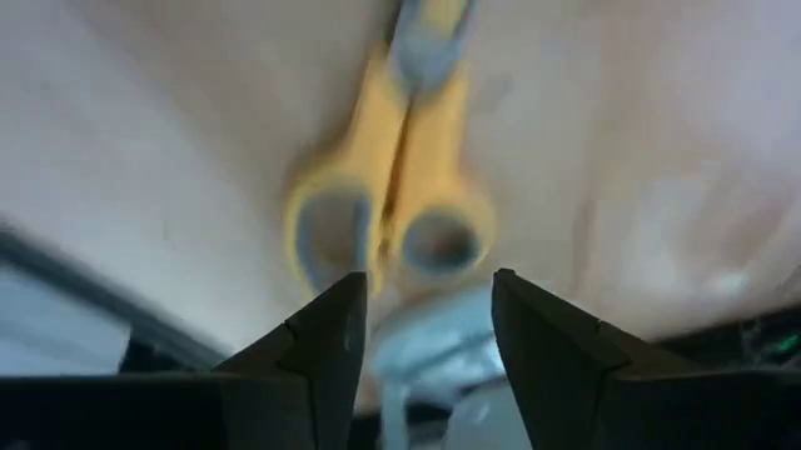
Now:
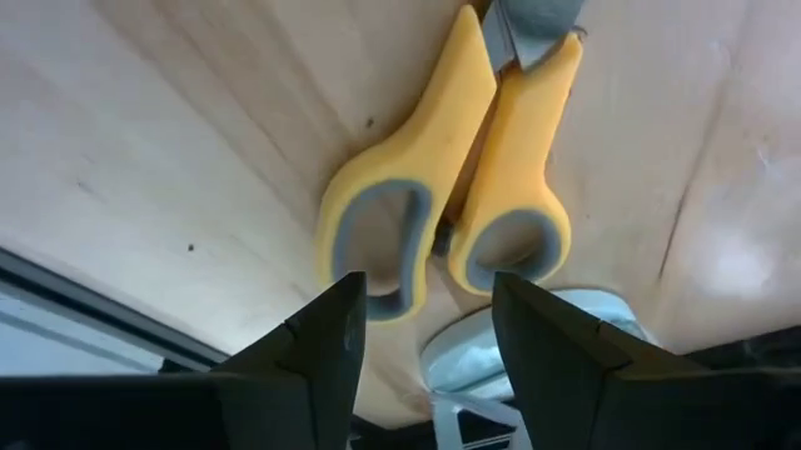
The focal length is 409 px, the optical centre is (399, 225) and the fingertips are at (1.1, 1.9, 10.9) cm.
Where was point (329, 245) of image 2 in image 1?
[292, 240]
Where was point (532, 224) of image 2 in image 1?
[458, 221]
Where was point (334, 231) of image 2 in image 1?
[295, 228]
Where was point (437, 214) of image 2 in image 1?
[378, 214]
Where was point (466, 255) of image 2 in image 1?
[403, 249]
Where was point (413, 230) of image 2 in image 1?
[361, 229]
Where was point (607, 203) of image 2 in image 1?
[523, 206]
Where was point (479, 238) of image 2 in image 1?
[413, 234]
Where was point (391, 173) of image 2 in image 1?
[335, 175]
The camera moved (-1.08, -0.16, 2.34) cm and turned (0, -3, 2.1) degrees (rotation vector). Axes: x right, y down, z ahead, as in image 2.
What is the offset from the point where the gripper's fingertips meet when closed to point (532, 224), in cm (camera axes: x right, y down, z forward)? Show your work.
Match in image 1: (458, 221)
Lens distortion: small
With the camera's turn undone = (458, 221) rotated by (0, 3, -2.1) degrees = (480, 218)
Parallax in x = 480 - 532 = -52 px
Pixels from centre = 480 - 399 = 81 px
Depth = (focal length * move right - pixels from centre * move ahead) / parallax = (409 * (-1.08) - 81 * 2.34) / (-52) = (-441.72 - 189.54) / (-52) = -631.26 / (-52) = 12.1 cm
Right of the camera = (x - centre x) * depth / focal length = (532 - 399) * 12.1 / 409 = 3.9 cm
Down from the camera = (y - centre y) * depth / focal length = (224 - 225) * 12.1 / 409 = 0.0 cm
Offset = (right, down, depth) - fingertips = (3.9, 0.0, 12.1) - (1.1, 1.9, 10.9) = (2.8, -1.9, 1.2) cm
Is that point where the fingertips would close? no
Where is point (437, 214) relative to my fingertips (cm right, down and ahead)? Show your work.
Match in image 1: (378, 214)
Lens distortion: small
With the camera's turn undone = (378, 214) rotated by (0, 3, -2.1) degrees = (399, 214)
Parallax in x = 399 - 437 = -38 px
Pixels from centre = 399 - 399 = 0 px
Depth = (focal length * move right - pixels from centre * move ahead) / parallax = (409 * (-1.08) - 0 * 2.34) / (-38) = (-441.72 - 0) / (-38) = -441.72 / (-38) = 11.6 cm
Right of the camera = (x - centre x) * depth / focal length = (437 - 399) * 11.6 / 409 = 1.1 cm
Down from the camera = (y - centre y) * depth / focal length = (214 - 225) * 11.6 / 409 = -0.3 cm
Offset = (right, down, depth) - fingertips = (1.1, -0.3, 11.6) - (1.1, 1.9, 10.9) = (0.0, -2.2, 0.7) cm
Is that point where the fingertips would close? maybe
